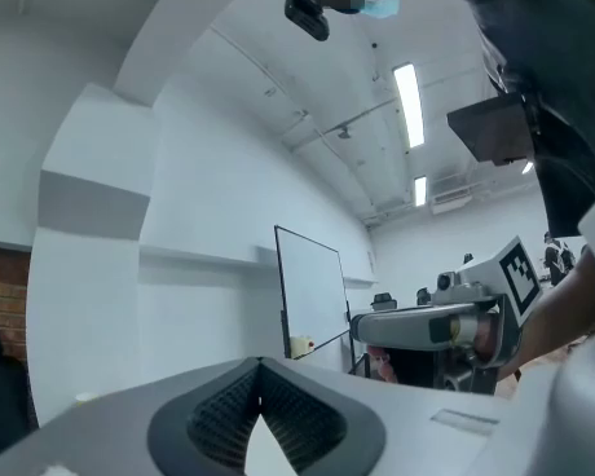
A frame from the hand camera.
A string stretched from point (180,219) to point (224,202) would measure 37.5 centimeters.
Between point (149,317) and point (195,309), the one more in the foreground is point (149,317).
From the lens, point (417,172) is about 382.7 centimeters away.
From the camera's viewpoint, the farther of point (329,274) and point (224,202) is point (329,274).
